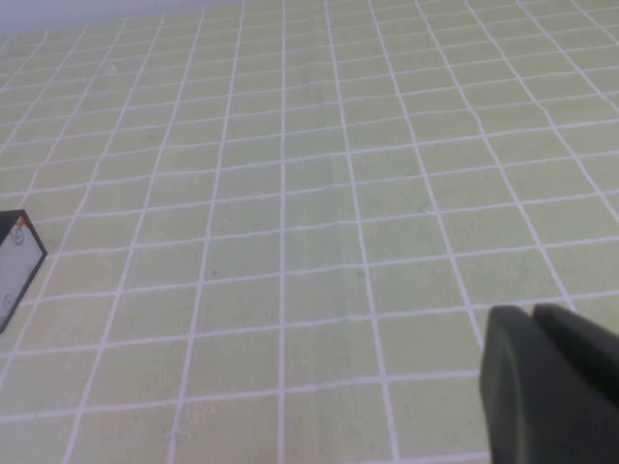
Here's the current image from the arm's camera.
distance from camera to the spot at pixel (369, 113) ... 19.1 inches
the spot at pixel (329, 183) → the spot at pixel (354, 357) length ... 6.1 inches
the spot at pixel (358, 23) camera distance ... 25.1 inches
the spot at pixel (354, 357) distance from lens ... 11.7 inches
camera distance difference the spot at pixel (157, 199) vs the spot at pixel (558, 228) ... 2.8 inches
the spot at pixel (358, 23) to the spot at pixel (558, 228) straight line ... 15.0 inches
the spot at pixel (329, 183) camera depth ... 16.3 inches
